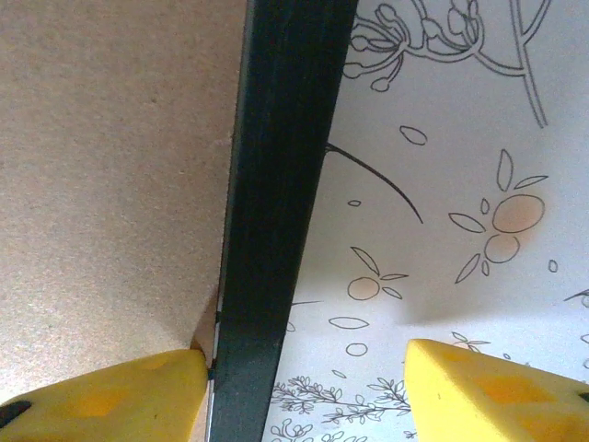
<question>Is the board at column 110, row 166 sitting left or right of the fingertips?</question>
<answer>left</answer>
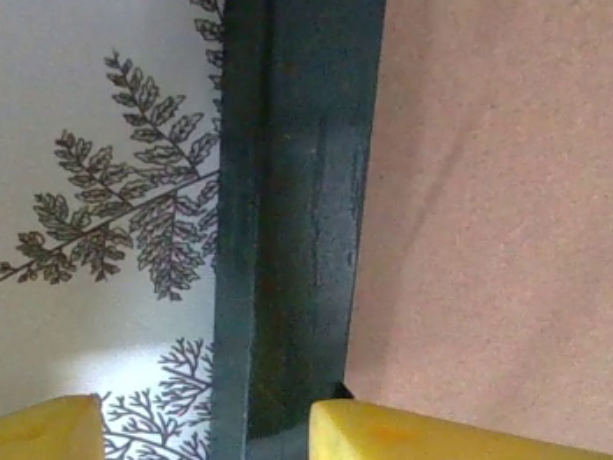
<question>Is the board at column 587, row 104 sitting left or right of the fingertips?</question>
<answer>right</answer>
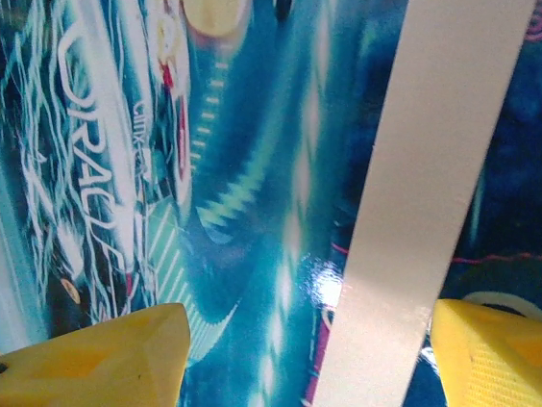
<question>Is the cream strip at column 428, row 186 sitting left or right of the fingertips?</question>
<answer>right</answer>
